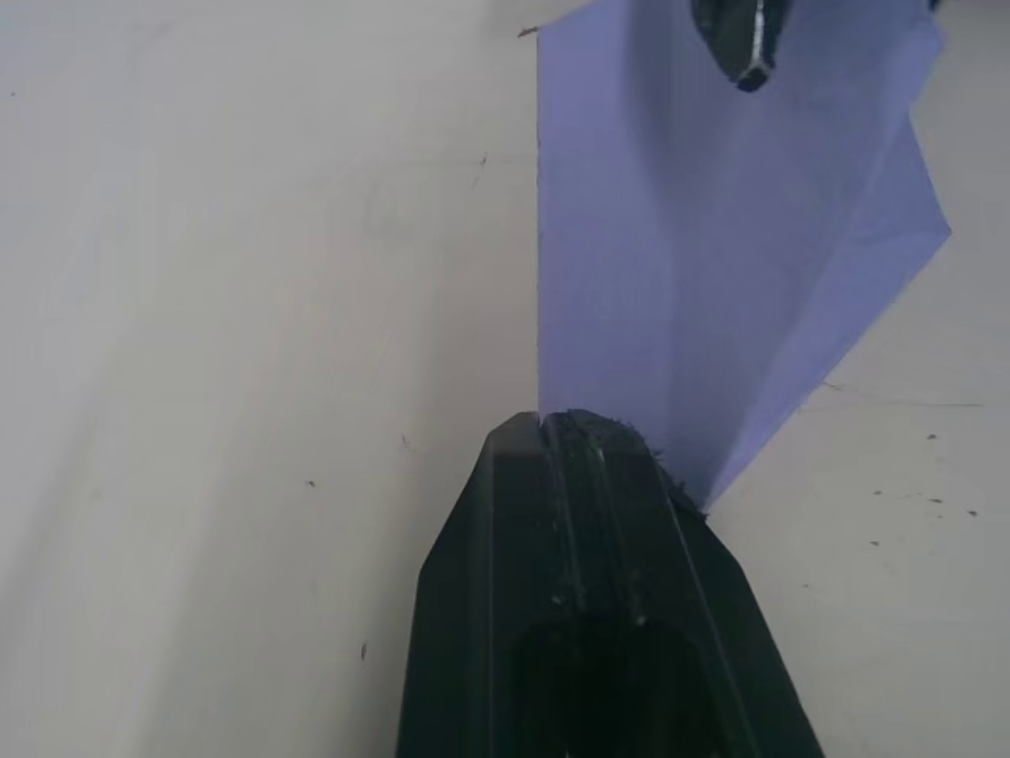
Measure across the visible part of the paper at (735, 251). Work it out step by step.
True size ≈ 6.4 cm
Edges: (540, 251), (933, 251)
Apparent size = 933 - 540 = 393 px
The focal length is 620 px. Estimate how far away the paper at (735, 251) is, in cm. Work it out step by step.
Distance = focal length * true size / apparent size = 620 * 6.4 / 393 = 10.1 cm
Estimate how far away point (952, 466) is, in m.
0.09
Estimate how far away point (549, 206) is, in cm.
12.0
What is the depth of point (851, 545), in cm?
8.5
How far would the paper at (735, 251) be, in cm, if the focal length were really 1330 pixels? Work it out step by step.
Distance = focal length * true size / apparent size = 1330 * 6.4 / 393 = 21.7 cm
